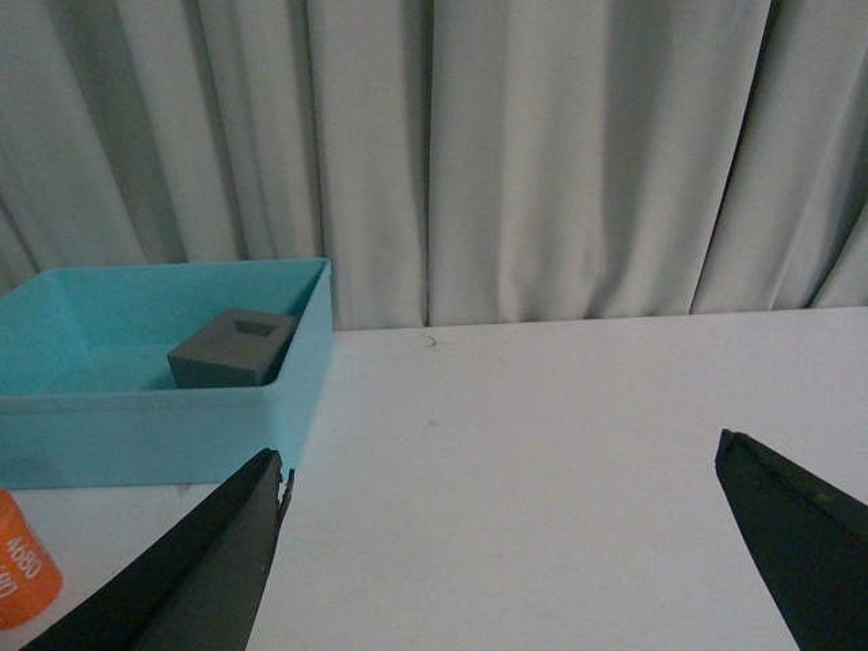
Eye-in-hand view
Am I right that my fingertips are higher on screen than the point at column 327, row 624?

yes

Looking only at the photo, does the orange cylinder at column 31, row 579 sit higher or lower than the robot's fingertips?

lower

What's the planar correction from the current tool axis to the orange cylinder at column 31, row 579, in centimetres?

26.6 centimetres to the left, 23.9 centimetres down

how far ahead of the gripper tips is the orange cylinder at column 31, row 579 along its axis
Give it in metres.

about 0.140 metres

